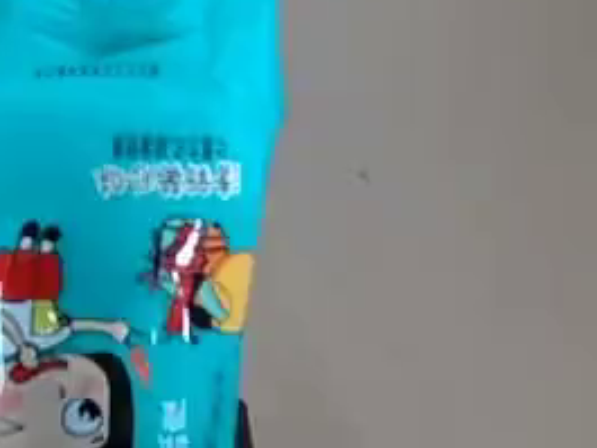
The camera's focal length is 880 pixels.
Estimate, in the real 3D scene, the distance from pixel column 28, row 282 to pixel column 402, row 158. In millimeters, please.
Around 504mm, point to point.
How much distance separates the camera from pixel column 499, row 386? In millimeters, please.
The camera is 560mm from pixel column 499, row 386.
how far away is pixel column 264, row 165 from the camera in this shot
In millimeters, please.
I'd estimate 118mm.
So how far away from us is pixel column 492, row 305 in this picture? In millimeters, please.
Maybe 577mm.
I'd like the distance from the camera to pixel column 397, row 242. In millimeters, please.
Somewhere near 581mm.
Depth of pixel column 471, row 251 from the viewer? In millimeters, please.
About 588mm.
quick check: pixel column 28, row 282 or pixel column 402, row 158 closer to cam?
The nearer one is pixel column 28, row 282.
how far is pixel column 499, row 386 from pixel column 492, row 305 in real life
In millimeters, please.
Somewhere around 50mm.
